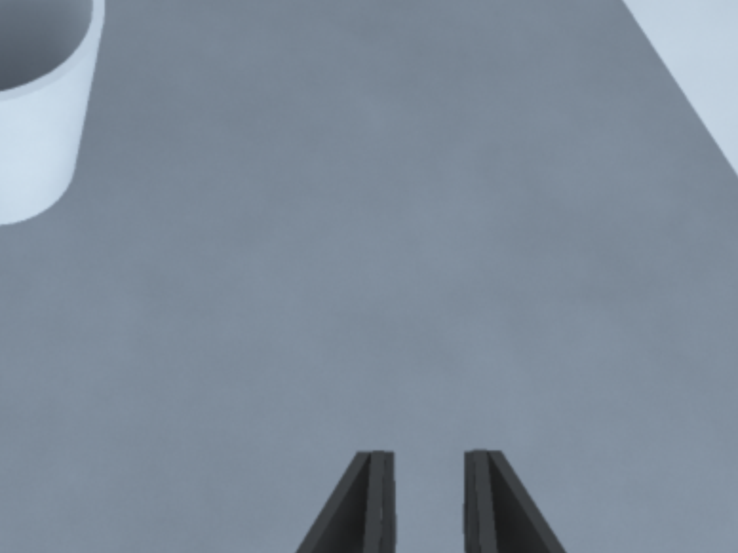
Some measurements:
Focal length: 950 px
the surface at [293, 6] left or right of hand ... Left
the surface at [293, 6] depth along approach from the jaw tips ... 27.8 centimetres
